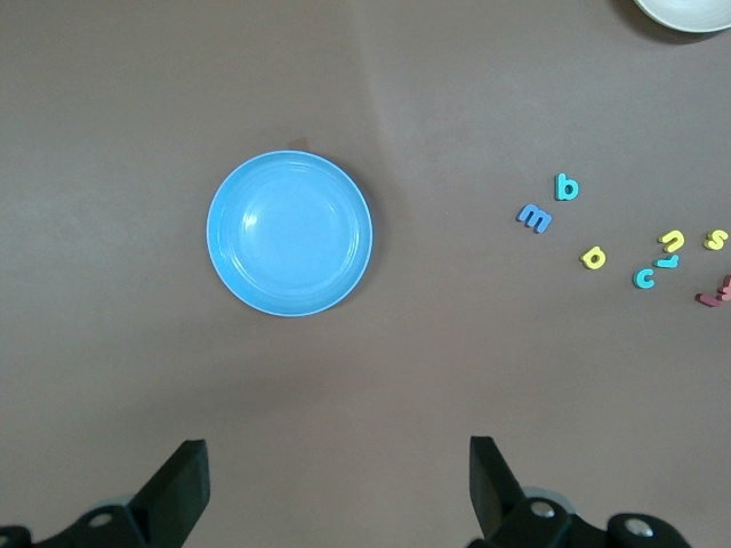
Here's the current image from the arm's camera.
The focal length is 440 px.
Depth reading at the blue plate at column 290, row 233 in cm? No need to be exact. Leave out the unit. 54
The gripper must shift which way to line up with the blue plate, left or right? left
